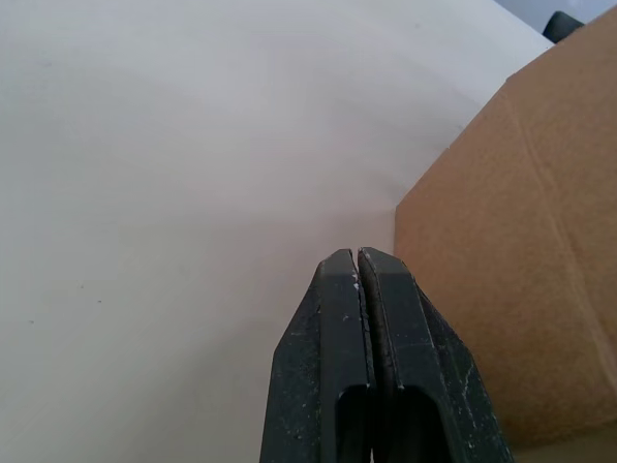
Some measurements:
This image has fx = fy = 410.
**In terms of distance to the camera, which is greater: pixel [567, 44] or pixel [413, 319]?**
pixel [567, 44]

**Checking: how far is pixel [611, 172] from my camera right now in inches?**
2.7 inches

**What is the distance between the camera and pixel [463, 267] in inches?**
3.8 inches

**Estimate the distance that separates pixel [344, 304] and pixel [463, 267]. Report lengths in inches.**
1.6 inches

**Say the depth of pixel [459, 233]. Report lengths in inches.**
4.1 inches

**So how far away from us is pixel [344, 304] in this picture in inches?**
2.7 inches

